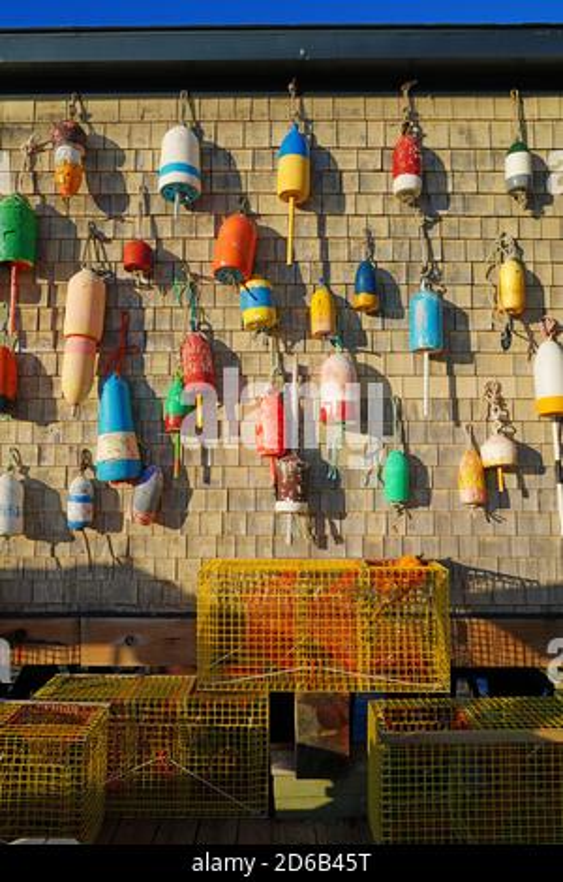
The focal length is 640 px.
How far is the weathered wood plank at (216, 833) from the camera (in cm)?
386.1
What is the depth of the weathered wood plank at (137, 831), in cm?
386.0
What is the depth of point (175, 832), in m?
3.865
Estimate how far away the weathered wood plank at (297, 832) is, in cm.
387.0
